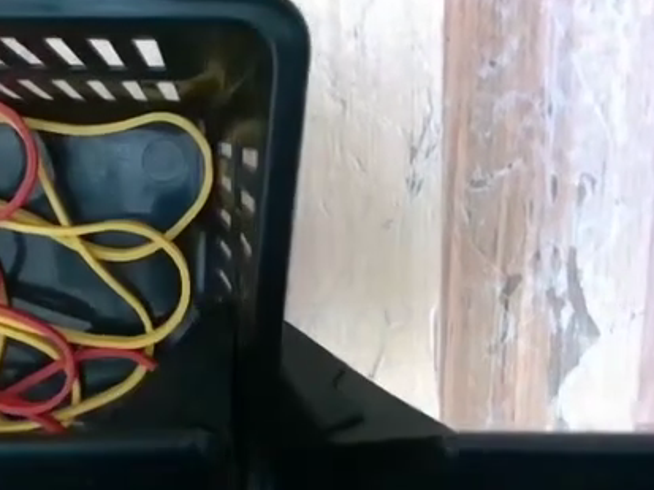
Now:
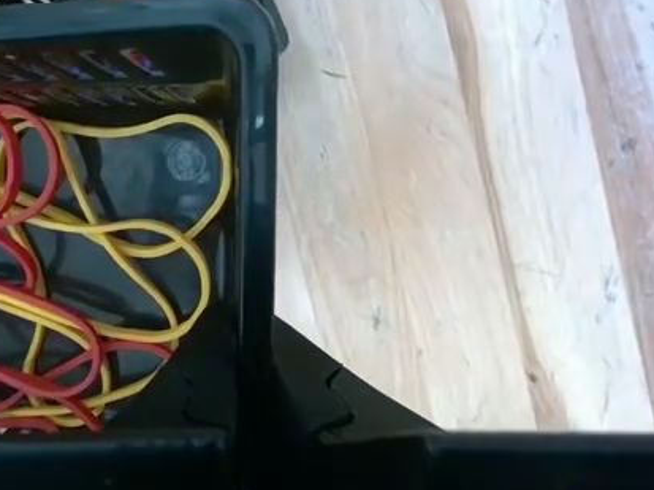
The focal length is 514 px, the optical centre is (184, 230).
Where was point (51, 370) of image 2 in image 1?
moved
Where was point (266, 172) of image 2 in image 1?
moved
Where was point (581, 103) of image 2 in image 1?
out of view
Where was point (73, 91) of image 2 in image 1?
moved
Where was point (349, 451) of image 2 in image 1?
on the gripper
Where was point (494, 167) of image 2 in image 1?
out of view
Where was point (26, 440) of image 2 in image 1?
on the gripper
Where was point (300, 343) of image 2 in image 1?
on the gripper
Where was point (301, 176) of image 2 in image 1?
out of view
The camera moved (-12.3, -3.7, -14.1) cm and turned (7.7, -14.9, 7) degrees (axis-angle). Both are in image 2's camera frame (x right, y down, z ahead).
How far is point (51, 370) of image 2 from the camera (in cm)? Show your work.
In image 1: it moved, so can't triangulate
Estimated depth: about 16.2 cm
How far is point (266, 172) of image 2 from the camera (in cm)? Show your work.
In image 1: it moved, so can't triangulate
Estimated depth: about 7.8 cm
